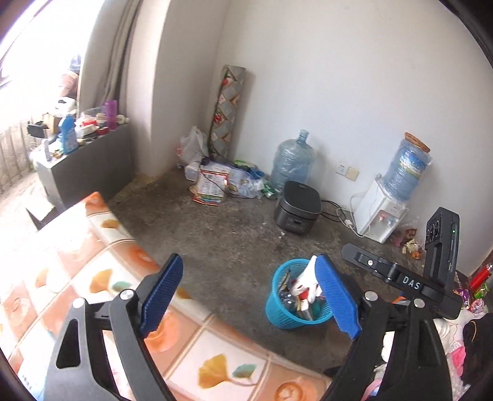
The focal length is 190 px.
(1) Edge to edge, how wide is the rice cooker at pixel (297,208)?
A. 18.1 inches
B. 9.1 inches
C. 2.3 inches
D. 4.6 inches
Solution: B
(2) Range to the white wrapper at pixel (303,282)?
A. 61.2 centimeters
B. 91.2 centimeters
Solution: A
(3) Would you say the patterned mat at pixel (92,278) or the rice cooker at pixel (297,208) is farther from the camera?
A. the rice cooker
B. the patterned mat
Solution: A
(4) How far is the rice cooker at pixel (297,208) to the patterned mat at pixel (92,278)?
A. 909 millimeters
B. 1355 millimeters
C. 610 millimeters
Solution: A
